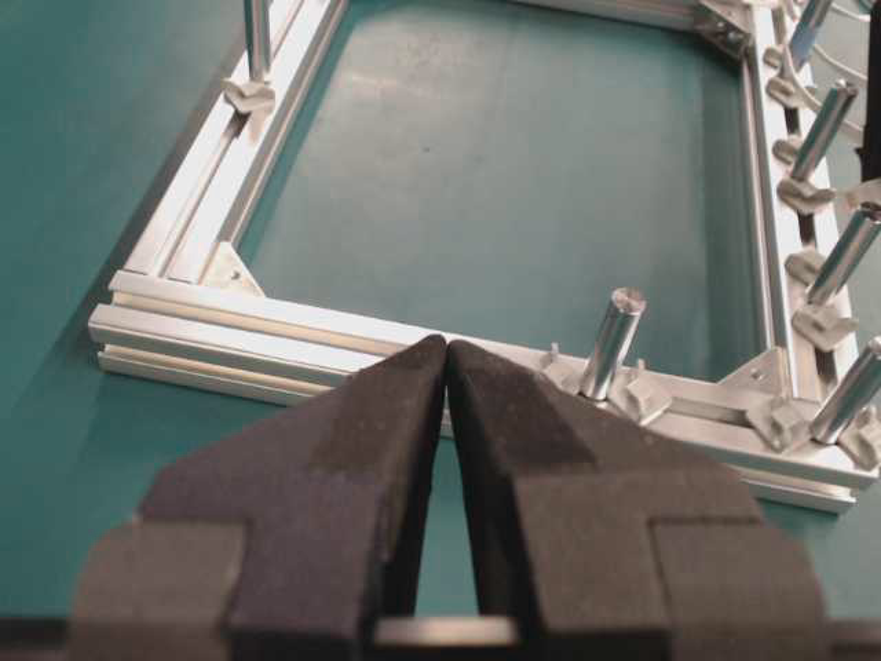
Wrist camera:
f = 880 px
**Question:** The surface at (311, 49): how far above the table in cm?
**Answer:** Approximately 1.9 centimetres.

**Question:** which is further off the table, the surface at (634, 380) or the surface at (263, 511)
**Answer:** The surface at (263, 511).

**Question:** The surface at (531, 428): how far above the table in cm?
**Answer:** Approximately 23.1 centimetres.

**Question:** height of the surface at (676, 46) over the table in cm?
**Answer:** Approximately 0.0 centimetres.

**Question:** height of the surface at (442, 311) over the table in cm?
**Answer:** Approximately 0.0 centimetres.

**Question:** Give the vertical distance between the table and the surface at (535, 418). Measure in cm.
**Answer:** Approximately 22.9 centimetres.

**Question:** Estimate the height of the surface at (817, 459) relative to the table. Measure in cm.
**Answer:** Approximately 2.4 centimetres.

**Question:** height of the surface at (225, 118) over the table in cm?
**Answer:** Approximately 2.7 centimetres.

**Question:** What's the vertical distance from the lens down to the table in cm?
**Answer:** Approximately 29.9 centimetres.

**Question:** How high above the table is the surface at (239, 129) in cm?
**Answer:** Approximately 1.9 centimetres.

